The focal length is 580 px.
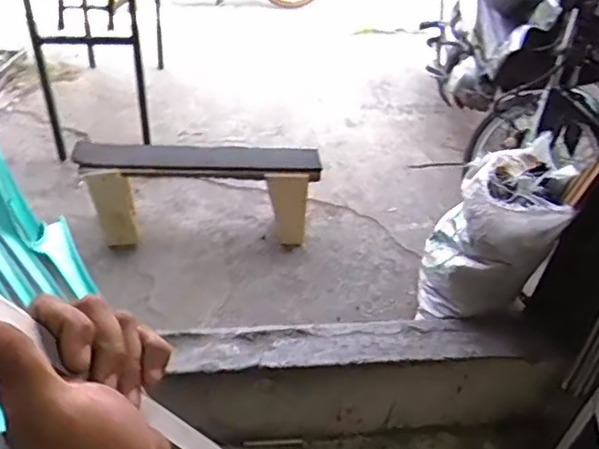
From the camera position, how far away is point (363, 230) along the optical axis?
6.840 feet

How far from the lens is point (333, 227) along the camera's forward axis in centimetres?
211.4

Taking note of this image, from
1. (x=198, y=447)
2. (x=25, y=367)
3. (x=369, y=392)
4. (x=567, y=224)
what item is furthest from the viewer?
(x=369, y=392)

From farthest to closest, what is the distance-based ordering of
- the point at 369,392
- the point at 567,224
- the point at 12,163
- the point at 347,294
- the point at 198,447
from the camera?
the point at 12,163 > the point at 347,294 > the point at 369,392 > the point at 567,224 > the point at 198,447

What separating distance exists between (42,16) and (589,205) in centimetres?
184.2

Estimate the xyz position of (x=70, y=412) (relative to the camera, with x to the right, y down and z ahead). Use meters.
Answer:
(-0.117, 0.096, 0.295)

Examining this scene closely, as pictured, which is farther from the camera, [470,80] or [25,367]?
[470,80]

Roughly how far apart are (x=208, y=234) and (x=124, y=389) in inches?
67.06

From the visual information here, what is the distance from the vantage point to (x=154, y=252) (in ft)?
6.587

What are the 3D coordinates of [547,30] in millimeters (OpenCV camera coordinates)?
(708, -553, 1676)

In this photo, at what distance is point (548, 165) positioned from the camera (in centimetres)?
151.0

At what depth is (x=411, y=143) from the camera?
239.1 cm

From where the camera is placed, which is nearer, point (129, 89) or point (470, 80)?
point (470, 80)

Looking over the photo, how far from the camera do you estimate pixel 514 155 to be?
1505 millimetres

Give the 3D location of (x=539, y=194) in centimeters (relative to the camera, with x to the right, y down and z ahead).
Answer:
(57.2, -7.1, 140.3)

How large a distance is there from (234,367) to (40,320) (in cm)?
122.7

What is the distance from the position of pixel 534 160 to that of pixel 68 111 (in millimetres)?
2016

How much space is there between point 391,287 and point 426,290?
0.192 metres

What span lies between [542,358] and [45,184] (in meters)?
1.943

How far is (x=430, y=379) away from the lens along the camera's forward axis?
1.568 metres

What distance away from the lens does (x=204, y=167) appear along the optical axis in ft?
6.215

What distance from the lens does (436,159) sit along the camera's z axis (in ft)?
7.704

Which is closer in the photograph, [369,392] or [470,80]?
[369,392]
